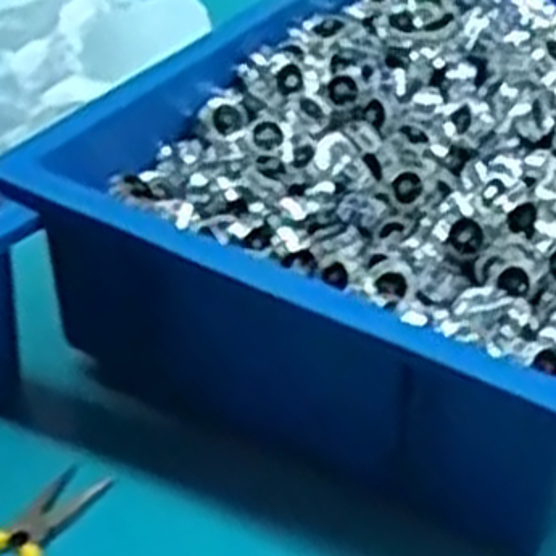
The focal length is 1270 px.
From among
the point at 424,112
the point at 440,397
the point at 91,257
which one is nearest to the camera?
the point at 440,397

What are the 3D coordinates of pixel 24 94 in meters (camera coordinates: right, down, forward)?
(-0.157, -0.114, 0.809)

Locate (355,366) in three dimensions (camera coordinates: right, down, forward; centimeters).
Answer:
(3.4, 3.9, 55.4)

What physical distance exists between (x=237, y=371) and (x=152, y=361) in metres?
0.062

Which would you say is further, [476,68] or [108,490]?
[476,68]

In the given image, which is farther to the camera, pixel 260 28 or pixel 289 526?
pixel 260 28

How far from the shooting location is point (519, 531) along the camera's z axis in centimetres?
56.6

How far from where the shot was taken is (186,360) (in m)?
0.631

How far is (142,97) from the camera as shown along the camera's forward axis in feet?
2.231

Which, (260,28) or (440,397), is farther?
(260,28)

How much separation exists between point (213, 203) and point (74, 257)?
89mm

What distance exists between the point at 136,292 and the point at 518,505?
0.209m

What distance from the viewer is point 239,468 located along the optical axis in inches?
25.42

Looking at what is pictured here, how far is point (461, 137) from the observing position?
690mm

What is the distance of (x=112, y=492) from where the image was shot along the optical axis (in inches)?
23.34

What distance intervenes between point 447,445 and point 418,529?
6.9 centimetres

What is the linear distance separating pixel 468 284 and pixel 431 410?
95mm

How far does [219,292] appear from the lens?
1.838ft

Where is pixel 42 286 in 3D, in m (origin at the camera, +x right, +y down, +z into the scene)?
(-0.114, 0.004, 0.622)

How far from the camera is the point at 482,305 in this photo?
1.979 ft

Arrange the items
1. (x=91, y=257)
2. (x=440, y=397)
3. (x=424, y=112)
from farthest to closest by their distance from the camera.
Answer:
(x=424, y=112), (x=91, y=257), (x=440, y=397)

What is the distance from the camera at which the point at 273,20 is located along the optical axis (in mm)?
771

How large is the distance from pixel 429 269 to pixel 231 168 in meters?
0.124
